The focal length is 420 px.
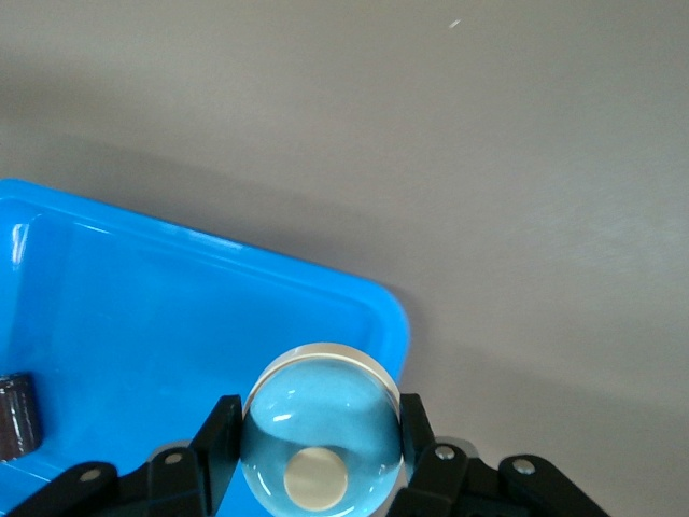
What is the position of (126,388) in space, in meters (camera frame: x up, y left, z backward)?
(-0.102, 0.175, -0.329)

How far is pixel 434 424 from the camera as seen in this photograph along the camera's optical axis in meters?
0.298

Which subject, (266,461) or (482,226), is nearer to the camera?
(266,461)

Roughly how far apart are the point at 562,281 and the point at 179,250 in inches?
10.81

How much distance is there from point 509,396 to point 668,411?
10.2 cm

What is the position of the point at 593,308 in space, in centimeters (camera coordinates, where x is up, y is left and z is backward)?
(-3.2, -16.6, -27.8)

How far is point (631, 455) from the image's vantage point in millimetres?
280

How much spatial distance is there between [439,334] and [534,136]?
0.148 metres

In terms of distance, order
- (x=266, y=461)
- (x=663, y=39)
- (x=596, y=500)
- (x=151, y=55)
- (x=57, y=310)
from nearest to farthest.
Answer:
(x=266, y=461), (x=663, y=39), (x=596, y=500), (x=151, y=55), (x=57, y=310)

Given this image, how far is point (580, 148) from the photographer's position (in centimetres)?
27.2

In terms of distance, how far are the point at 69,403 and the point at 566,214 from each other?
0.407 meters

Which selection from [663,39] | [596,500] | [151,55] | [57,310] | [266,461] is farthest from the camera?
[57,310]

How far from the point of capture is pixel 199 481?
10.2cm

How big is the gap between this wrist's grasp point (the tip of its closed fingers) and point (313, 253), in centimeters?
15.3

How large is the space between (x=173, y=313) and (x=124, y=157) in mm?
126

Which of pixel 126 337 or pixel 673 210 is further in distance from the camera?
pixel 126 337

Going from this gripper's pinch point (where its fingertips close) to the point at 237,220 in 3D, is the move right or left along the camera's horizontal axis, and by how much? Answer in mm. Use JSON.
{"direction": "left", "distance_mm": 70}

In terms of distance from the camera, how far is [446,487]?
96mm

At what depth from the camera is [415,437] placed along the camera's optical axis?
0.123 m

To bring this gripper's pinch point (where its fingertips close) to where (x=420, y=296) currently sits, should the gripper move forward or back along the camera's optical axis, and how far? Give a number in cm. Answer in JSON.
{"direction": "forward", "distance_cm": 12.9}

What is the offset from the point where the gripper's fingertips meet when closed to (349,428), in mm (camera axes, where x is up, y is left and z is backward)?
(6, -12, 32)

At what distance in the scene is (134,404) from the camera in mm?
329

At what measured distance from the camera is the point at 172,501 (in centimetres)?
8.9

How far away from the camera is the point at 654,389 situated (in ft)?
0.904

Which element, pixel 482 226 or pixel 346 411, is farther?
pixel 482 226

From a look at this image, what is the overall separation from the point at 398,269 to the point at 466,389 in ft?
0.318

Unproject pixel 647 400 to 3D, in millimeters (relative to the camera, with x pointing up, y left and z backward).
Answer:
(-94, -201, -277)
